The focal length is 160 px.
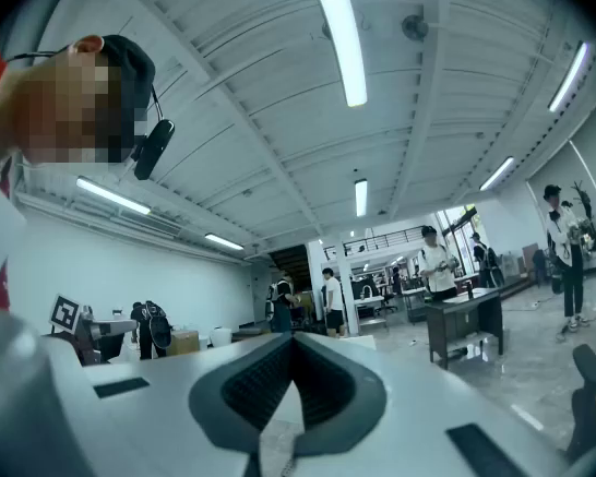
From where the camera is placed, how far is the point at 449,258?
1.778 meters

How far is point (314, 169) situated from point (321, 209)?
4.395 ft

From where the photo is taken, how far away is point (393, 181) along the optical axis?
2.967 m

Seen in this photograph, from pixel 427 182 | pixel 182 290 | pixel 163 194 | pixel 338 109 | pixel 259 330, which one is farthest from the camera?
pixel 259 330

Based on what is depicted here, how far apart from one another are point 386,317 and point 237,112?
4.937m

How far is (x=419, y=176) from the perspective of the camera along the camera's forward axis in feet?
9.145

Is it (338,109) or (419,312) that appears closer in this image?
(338,109)

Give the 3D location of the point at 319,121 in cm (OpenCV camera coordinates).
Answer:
(24.8, -136.4, 171.6)

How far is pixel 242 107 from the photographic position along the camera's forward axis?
1.423 m

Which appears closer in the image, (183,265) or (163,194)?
(163,194)

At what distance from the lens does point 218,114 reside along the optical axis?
1423 millimetres

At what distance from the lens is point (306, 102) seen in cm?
147.2

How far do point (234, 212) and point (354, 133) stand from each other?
2607 millimetres

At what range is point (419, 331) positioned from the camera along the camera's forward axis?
265.5 cm

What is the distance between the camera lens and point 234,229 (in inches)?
148.64

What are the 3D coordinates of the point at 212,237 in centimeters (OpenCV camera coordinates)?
(-185.2, -4.2, 333.2)

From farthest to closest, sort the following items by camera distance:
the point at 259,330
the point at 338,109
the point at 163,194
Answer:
the point at 259,330 > the point at 163,194 > the point at 338,109

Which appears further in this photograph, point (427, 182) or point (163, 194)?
point (427, 182)

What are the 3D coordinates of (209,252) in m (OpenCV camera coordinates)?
(-2.538, 0.379, 4.348)

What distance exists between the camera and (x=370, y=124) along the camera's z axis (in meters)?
1.780

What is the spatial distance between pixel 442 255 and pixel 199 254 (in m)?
5.312

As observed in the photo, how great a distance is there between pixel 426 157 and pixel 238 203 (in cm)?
350.4

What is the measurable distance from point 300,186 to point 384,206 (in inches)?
94.79
